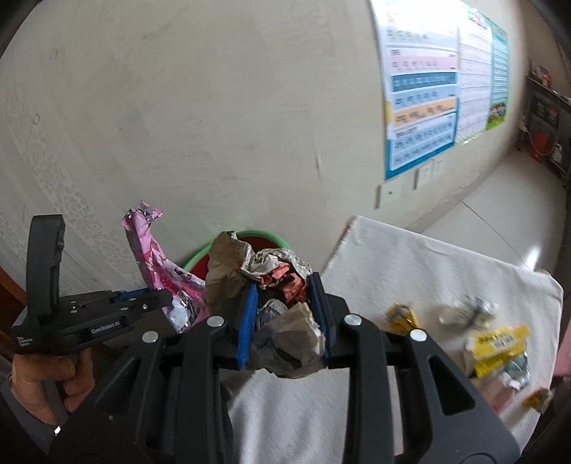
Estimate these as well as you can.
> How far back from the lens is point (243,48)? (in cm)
Approximately 24 centimetres.
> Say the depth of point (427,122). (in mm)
That's 471 millimetres.
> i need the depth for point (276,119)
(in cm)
I'd say 34 centimetres.
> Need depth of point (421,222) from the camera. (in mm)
About 794 millimetres from the camera.
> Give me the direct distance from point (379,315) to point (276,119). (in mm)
Straight line: 350 millimetres.
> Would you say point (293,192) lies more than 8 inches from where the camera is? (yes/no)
yes
